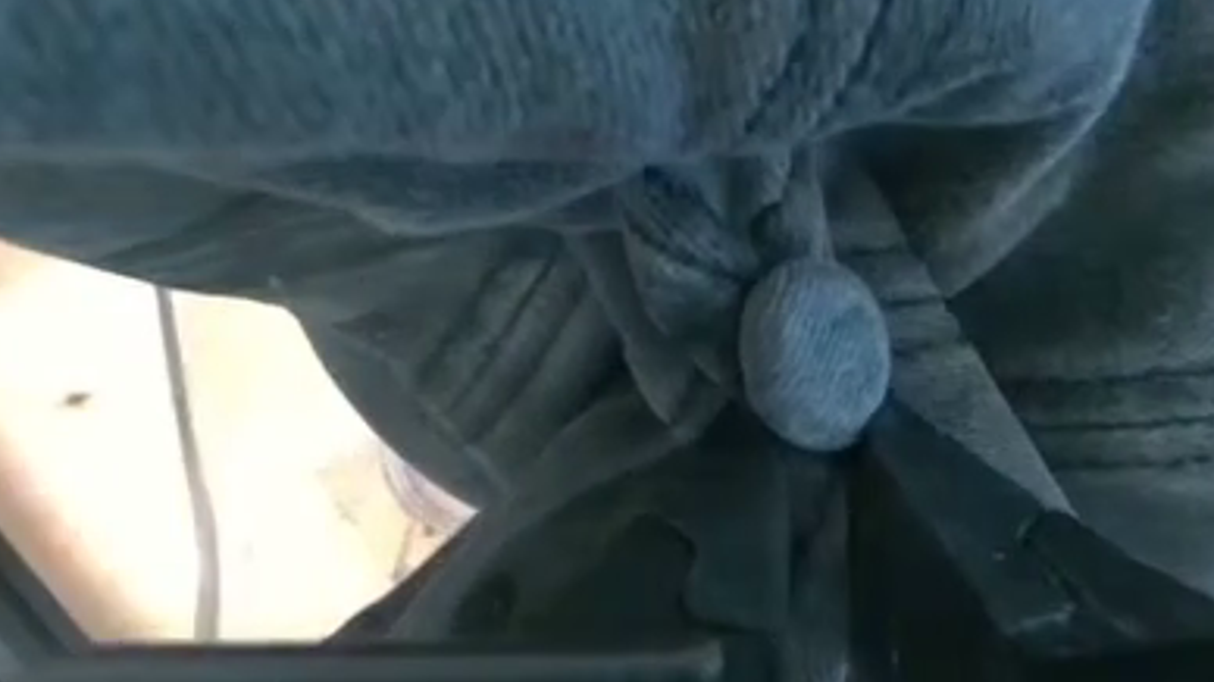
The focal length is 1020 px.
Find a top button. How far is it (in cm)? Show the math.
Location: (811, 342)
Edges: (739, 353), (887, 353)
Span in the image = 887 - 739 = 148 px
Real span ≈ 1.4 cm
Distance from the camera = focal length × real span / span in the image = 1020 × 1.4 / 148 = 9.6 cm
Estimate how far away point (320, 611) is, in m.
0.267
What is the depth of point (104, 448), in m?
0.250
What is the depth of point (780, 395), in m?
0.091
